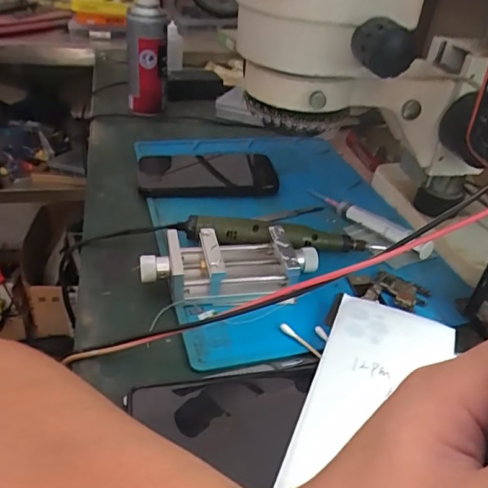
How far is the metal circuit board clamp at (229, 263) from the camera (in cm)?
37.0
